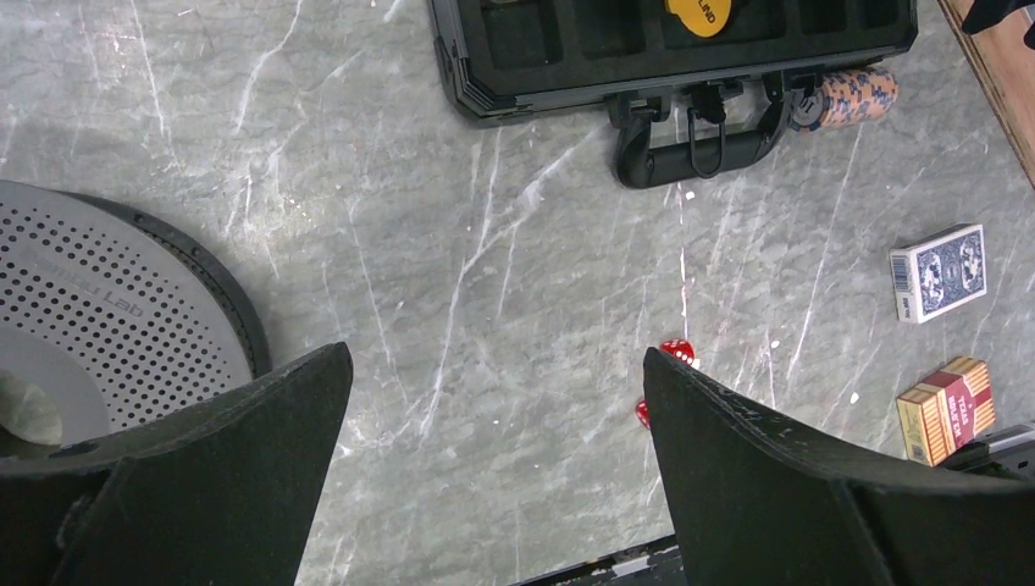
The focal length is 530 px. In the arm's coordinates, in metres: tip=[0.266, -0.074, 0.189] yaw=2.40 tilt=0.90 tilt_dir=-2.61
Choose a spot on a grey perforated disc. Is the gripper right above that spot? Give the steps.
Grey perforated disc: at (116, 329)
Going straight down, the gripper lands at: (403, 311)
Gap right in the picture ≈ -0.125 m
Gap up in the picture ≈ -0.001 m
Picture right, in the arm's axes = (cos(yaw), sin(yaw)) = (cos(2.40), sin(2.40)) = (-0.737, 0.675)
Picture up, in the arm's axes = (-sin(yaw), cos(yaw)) = (-0.675, -0.737)
Move = gap right × picture right + gap up × picture up = -0.125 × (-0.737, 0.675) + (-0.001) × (-0.675, -0.737) = (0.093, -0.084) m
Target = tip + move = (0.266, -0.074) + (0.093, -0.084) = (0.359, -0.158) m
Length of the move = √(0.093² + (-0.084)²) = 0.125 m
Lined up (within 0.02 m)? 0.125 ≥ 0.02, so no
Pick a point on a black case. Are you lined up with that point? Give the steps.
Black case: at (537, 55)
Going straight down, the gripper lands at: (403, 311)
Gap right in the picture ≈ 0.068 m
Gap up in the picture ≈ 0.145 m
Picture right, in the arm's axes = (cos(yaw), sin(yaw)) = (cos(2.40), sin(2.40)) = (-0.737, 0.675)
Picture up, in the arm's axes = (-sin(yaw), cos(yaw)) = (-0.675, -0.737)
Move = gap right × picture right + gap up × picture up = 0.068 × (-0.737, 0.675) + 0.145 × (-0.675, -0.737) = (-0.148, -0.061) m
Target = tip + move = (0.266, -0.074) + (-0.148, -0.061) = (0.118, -0.135) m
Length of the move = √((-0.148)² + (-0.061)²) = 0.160 m
Lined up (within 0.02 m)? 0.160 ≥ 0.02, so no
